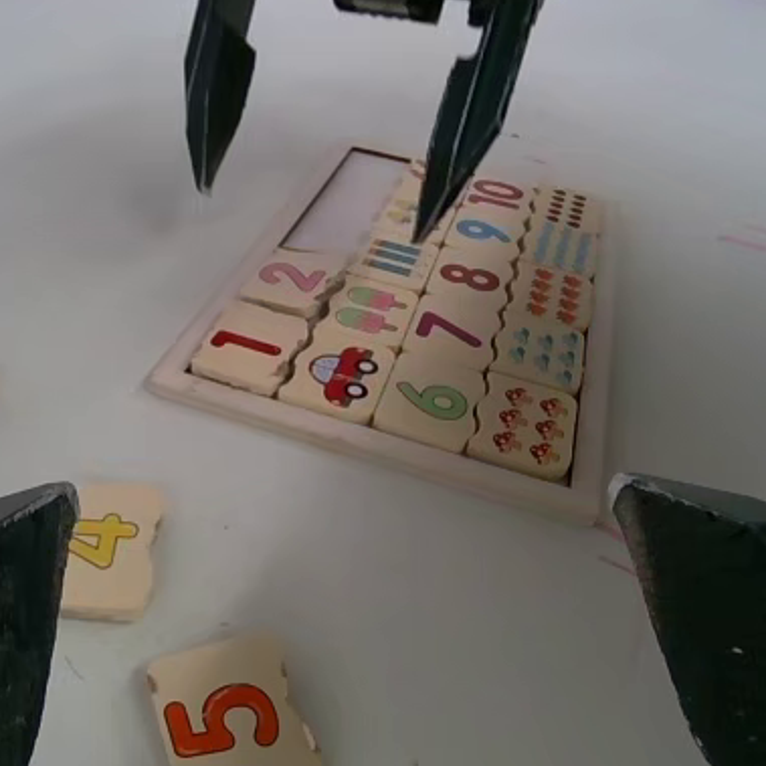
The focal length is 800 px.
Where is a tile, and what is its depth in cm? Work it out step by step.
Pixel: (243, 756)
Endpoints: (167, 751), (298, 716)
Size in pixels = √((298 - 167)² + (751 - 716)²) = 136 px
True size ≈ 2.6 cm
Depth = focal length × true size / size in pixels = 800 × 2.6 / 136 = 15.3 cm
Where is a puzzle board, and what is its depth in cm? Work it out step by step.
Pixel: (360, 342)
Endpoints: (246, 255), (608, 363)
Size in pixels = √((608 - 246)² + (363 - 255)²) = 378 px
True size ≈ 13.0 cm
Depth = focal length × true size / size in pixels = 800 × 13.0 / 378 = 27.5 cm
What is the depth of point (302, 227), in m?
0.311
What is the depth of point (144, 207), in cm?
31.4
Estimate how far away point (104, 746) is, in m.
0.153
